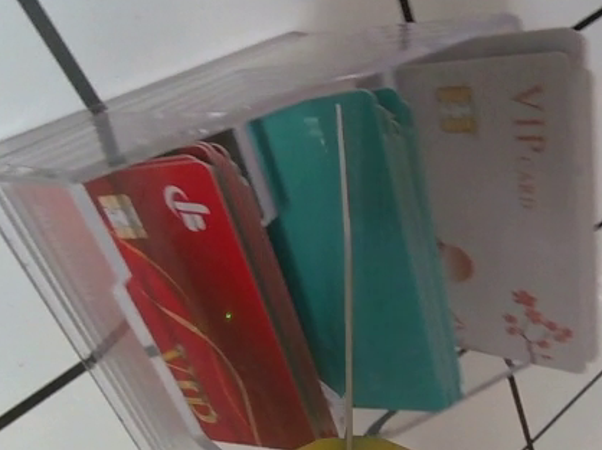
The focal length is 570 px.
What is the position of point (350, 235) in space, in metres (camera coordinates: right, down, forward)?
(0.012, 0.002, 0.133)

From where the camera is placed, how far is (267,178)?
0.397 feet

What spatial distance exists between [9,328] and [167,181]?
0.237ft

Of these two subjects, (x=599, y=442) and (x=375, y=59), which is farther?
(x=599, y=442)

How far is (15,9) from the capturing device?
136mm

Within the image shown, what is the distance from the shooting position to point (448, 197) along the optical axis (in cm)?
14.9

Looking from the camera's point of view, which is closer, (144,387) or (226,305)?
(226,305)

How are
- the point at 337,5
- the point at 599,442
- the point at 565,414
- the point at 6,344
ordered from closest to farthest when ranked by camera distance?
the point at 6,344 < the point at 337,5 < the point at 565,414 < the point at 599,442

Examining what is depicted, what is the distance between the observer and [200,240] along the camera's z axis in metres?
0.12

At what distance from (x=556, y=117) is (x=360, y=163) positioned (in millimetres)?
44

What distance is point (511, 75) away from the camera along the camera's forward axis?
0.12 meters

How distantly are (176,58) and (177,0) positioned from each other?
14mm

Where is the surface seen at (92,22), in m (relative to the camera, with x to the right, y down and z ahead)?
(-0.050, -0.049, 0.144)

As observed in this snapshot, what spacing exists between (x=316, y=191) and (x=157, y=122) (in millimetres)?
38

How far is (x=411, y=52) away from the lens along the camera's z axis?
0.420 feet

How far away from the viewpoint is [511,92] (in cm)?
12.6

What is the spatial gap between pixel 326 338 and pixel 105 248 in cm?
6.2

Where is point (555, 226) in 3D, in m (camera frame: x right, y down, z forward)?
(0.062, 0.000, 0.136)

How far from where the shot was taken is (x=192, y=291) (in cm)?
13.0

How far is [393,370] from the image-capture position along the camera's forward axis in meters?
0.15

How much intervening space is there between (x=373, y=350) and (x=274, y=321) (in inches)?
1.35

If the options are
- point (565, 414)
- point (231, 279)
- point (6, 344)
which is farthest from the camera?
point (565, 414)

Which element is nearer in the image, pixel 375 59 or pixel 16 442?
pixel 375 59
